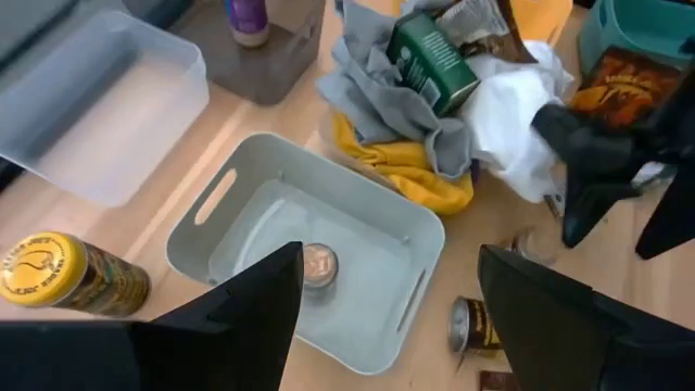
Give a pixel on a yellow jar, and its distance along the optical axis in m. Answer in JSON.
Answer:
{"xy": [71, 279], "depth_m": 0.229}

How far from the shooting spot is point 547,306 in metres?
0.07

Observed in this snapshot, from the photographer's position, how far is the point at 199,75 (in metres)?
0.37

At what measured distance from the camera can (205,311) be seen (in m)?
0.06

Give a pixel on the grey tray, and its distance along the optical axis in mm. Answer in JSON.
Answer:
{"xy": [422, 235], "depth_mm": 322}

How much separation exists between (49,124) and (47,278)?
234mm

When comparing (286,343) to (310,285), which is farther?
(310,285)

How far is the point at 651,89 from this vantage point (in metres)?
0.36

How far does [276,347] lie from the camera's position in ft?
0.27

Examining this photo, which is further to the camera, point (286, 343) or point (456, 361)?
point (456, 361)

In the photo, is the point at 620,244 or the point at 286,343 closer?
the point at 286,343

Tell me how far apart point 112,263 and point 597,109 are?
49.8 centimetres

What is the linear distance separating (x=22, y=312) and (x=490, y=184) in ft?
1.58

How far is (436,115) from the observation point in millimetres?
298

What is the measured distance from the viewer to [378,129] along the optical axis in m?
0.29

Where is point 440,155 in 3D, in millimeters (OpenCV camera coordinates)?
(75, -36, 295)

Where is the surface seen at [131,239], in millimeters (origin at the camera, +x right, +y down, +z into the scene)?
(-218, 41, 348)

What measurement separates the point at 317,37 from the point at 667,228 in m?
0.39

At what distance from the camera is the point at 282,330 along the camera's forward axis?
0.281 feet
